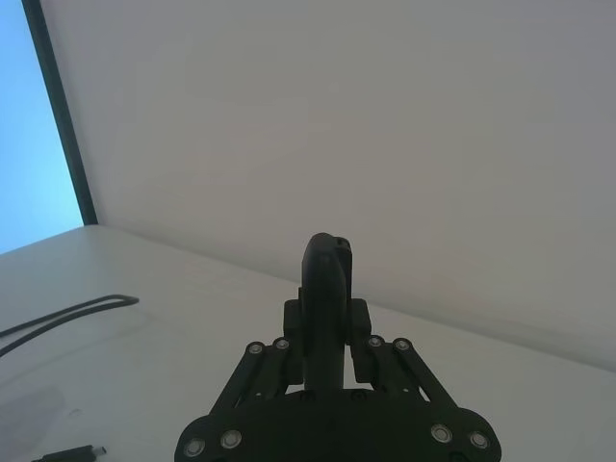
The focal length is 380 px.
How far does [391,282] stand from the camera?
434 mm

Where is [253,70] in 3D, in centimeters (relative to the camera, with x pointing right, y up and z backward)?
(-6.3, 18.1, -42.5)

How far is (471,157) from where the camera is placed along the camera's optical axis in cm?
34.3

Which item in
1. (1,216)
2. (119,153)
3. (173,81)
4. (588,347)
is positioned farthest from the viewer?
(1,216)

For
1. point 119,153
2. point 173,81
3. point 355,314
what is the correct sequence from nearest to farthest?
point 355,314 < point 173,81 < point 119,153

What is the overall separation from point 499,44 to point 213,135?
336 millimetres

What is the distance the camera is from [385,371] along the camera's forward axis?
0.13 meters

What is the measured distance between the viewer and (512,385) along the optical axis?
30.8cm

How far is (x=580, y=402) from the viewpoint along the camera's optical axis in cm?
29.1

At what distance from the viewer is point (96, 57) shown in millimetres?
548

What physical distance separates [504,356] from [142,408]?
0.31 m

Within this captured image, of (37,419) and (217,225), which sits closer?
(37,419)

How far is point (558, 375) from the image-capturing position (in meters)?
0.32

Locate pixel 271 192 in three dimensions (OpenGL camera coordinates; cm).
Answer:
(-4.7, 4.9, -47.4)

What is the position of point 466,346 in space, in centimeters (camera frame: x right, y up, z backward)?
(14.8, -10.9, -35.5)

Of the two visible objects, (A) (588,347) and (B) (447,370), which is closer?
(B) (447,370)

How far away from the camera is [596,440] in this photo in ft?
0.86

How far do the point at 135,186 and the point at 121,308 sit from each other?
0.843 feet

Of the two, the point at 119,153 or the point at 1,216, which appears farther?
the point at 1,216

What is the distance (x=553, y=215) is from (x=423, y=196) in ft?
0.37

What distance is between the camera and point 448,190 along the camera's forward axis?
36.5 cm

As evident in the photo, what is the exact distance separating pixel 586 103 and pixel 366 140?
0.606 feet

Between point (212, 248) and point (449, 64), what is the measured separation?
1.307ft
